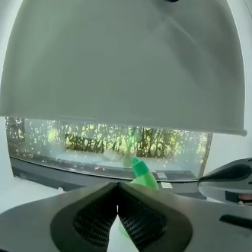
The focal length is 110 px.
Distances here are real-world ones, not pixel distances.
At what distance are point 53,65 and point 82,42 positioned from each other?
10.2 centimetres

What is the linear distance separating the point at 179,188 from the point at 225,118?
0.380 metres

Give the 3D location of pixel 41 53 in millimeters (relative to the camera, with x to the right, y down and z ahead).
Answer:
(-250, -220, 260)

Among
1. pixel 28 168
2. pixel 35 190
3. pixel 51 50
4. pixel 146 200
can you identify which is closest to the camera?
pixel 146 200

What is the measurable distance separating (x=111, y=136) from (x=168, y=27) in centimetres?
49.8

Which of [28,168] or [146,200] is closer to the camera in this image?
[146,200]

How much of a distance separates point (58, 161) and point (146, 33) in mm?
689

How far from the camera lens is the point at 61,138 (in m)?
0.584

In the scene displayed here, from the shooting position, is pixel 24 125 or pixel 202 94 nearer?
pixel 202 94

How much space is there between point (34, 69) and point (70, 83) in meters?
0.142

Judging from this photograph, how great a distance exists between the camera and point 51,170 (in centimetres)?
46.8

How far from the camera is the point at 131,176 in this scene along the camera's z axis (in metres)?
0.527

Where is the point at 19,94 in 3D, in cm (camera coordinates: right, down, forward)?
(-33.8, -10.4, 27.5)

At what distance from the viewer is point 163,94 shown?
26.7 centimetres

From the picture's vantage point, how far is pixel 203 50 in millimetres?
245

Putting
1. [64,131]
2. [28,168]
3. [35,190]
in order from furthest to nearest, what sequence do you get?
[64,131], [28,168], [35,190]

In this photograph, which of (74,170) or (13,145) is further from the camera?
(13,145)

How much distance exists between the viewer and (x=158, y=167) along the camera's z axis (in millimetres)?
596

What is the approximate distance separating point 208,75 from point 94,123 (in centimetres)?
32.2

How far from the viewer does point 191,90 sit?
0.264 meters

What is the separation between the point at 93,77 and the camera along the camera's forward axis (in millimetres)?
266

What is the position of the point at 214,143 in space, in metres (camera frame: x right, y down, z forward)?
(0.436, 0.084, 0.485)

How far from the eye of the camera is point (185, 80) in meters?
0.261
